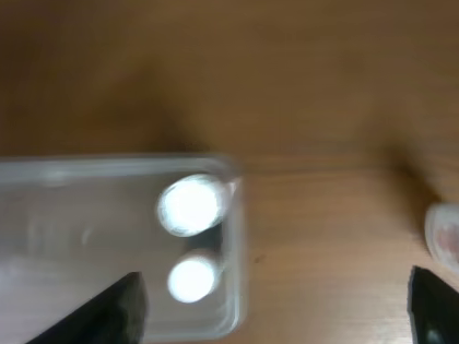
> Is the container at pixel <39, 227> within a radius of 20 cm around the gripper fingertips? (Y/N)
N
> The white cap at pixel <195, 273> within 30 cm of the fingers' ends? (Y/N)
Y
